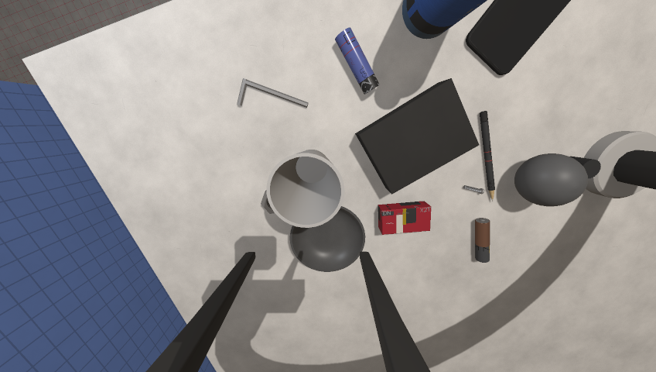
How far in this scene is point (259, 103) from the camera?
11.41 inches

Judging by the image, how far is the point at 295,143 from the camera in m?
0.304

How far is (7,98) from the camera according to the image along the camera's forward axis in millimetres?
317

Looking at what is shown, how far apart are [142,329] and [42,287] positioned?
164 mm

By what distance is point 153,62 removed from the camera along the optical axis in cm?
27.5

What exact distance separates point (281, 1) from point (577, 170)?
15.18 inches

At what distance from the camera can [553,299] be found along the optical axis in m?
0.382

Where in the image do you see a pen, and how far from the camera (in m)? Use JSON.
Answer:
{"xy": [487, 153], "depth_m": 0.305}

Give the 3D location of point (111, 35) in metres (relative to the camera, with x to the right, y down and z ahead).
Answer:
(-0.252, -0.175, 0.266)

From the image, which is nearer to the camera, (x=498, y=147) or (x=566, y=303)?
(x=498, y=147)

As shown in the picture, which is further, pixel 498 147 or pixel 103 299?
pixel 103 299

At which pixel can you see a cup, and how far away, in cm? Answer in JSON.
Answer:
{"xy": [305, 189], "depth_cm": 29.1}

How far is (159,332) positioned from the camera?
425 mm

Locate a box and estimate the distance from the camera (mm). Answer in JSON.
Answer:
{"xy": [418, 136], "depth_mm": 272}

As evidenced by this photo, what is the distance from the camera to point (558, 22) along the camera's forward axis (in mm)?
272

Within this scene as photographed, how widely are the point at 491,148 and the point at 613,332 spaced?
0.429 meters

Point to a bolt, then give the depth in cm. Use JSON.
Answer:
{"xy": [474, 189], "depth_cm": 32.1}

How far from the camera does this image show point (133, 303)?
1.298ft

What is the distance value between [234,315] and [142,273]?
20.5 centimetres

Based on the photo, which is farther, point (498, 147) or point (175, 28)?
point (498, 147)

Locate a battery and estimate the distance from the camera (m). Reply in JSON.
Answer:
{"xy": [357, 60], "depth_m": 0.260}

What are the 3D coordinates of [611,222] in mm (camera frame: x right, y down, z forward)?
(428, 54, 345)

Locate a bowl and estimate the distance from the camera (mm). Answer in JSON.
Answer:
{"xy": [329, 242], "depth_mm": 341}
